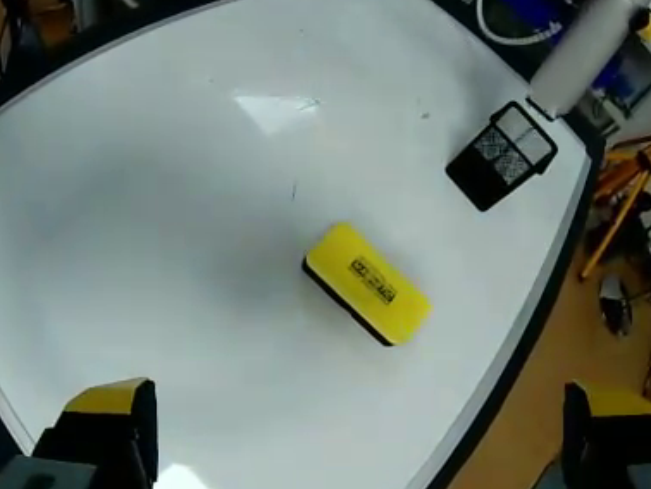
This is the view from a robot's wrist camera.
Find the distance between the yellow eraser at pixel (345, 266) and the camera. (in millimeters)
Its depth is about 295 mm.
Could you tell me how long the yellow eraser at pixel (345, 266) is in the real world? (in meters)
About 0.11 m, I think.
